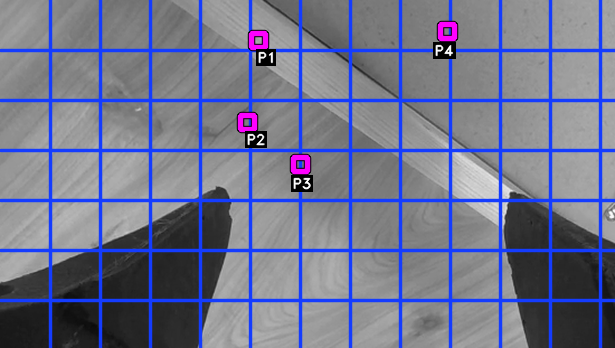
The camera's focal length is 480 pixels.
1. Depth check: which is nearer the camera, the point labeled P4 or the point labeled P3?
The point labeled P4.
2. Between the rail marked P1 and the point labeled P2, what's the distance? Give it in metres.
0.034 m.
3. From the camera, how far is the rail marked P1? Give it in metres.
0.175 m.
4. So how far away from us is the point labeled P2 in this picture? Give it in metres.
0.193 m.
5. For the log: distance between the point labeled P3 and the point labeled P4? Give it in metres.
0.079 m.
